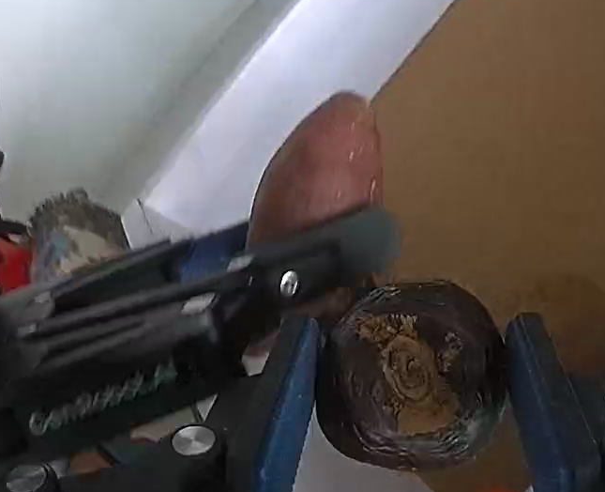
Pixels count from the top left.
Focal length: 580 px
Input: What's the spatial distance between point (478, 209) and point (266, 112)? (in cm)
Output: 15.0 cm
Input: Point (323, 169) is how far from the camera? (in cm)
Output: 14.8 cm
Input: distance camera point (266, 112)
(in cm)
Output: 35.6 cm
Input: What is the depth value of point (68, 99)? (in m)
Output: 2.076 m
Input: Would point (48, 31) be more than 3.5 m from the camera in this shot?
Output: no
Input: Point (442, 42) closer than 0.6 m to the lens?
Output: yes
